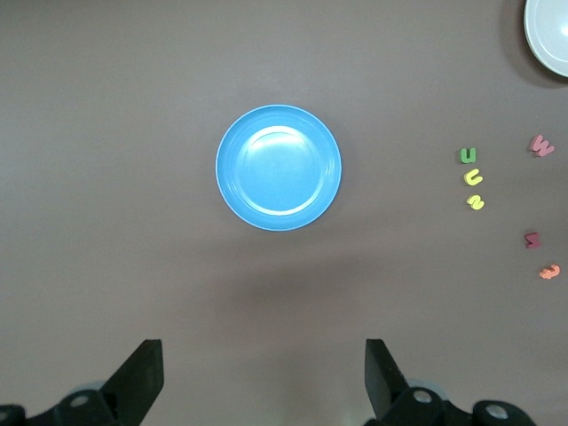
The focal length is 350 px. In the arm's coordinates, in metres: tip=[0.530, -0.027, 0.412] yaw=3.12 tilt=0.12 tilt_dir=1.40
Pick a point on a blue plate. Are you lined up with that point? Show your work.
Blue plate: pixel (280, 168)
Going straight down, the gripper lands at: (284, 202)
Gap right in the image ≈ -0.006 m
Gap up in the image ≈ 0.057 m
Image right, in the arm's axes = (cos(yaw), sin(yaw)) = (cos(3.12), sin(3.12)) = (-1.000, 0.022)
Image up, in the arm's axes = (-sin(yaw), cos(yaw)) = (-0.022, -1.000)
Move = gap right · image right + gap up · image up = -0.006 · (-1.000, 0.022) + 0.057 · (-0.022, -1.000) = (0.005, -0.057) m
Target = tip + move = (0.530, -0.027) + (0.005, -0.057) = (0.535, -0.084) m
Length of the move = √(0.005² + (-0.057)²) = 0.057 m
Lined up (within 0.02 m)? 0.057 ≥ 0.02, so no
